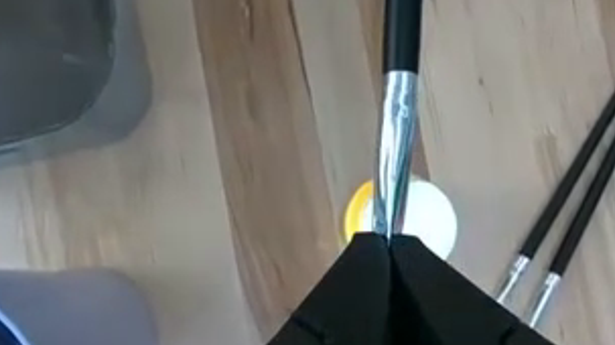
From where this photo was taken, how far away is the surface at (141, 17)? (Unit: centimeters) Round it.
29 cm from the camera.
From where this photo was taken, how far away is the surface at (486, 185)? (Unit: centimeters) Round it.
28 cm from the camera.
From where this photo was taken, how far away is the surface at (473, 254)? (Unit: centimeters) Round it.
28 cm from the camera.
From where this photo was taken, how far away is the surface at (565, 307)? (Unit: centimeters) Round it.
28 cm from the camera.
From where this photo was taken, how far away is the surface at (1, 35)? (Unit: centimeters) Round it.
29 cm from the camera.
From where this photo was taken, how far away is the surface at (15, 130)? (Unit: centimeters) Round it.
29 cm from the camera.
